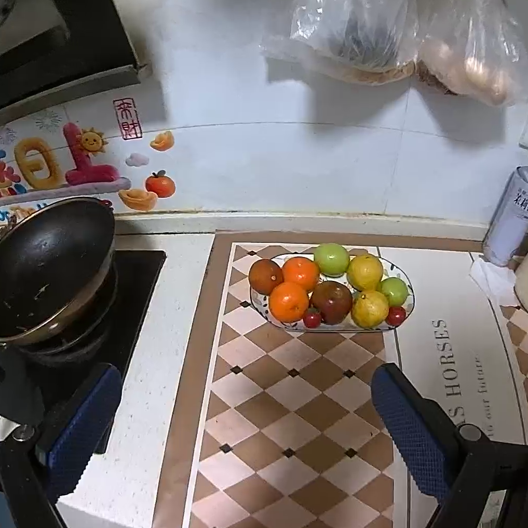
Input: Planning a pinch grasp: is the dark red fruit narrower than the 0.04 m finger gap?
A: Yes
B: No
Output: B
Input: How far is the oval plate at x=410, y=291 located from the black wok at x=43, y=269?
A: 1.215 m
B: 0.677 m
Output: B
